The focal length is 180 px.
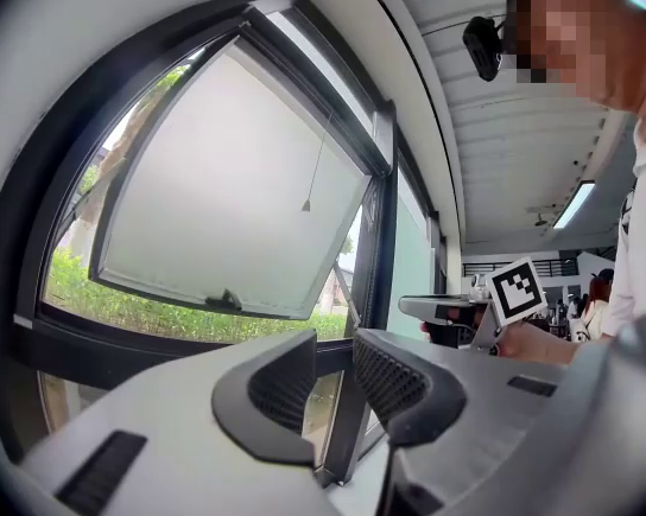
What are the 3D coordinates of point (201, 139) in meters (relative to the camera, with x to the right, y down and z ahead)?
(-0.343, -0.321, 0.384)

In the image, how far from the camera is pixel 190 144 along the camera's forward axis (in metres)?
0.371

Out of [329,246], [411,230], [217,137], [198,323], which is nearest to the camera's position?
[217,137]

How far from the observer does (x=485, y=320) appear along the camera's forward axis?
0.521 ft

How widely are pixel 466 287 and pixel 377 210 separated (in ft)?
8.974

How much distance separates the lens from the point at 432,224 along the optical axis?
216.2cm

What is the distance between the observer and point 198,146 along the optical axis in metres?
0.388

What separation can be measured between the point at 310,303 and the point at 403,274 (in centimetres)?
71.5

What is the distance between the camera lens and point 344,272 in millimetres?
797

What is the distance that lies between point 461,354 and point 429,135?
5.667ft

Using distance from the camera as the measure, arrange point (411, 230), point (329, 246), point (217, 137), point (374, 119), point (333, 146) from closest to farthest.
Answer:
point (217, 137), point (333, 146), point (329, 246), point (374, 119), point (411, 230)

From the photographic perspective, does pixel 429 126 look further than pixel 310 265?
Yes

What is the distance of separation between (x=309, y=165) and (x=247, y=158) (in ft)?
0.782

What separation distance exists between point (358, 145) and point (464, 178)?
6.455 feet

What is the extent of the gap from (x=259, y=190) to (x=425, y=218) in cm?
226.2

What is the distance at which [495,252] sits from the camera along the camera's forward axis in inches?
119.09

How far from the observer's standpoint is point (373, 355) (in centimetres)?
9.2

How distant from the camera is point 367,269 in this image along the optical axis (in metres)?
0.710

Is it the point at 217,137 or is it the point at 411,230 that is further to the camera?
the point at 411,230

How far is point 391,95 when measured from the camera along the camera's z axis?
922mm

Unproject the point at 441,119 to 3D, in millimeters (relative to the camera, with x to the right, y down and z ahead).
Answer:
(960, -1129, 1039)

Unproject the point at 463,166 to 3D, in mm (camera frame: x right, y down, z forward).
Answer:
(1584, -1016, 1527)

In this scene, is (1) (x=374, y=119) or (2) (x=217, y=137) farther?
(1) (x=374, y=119)
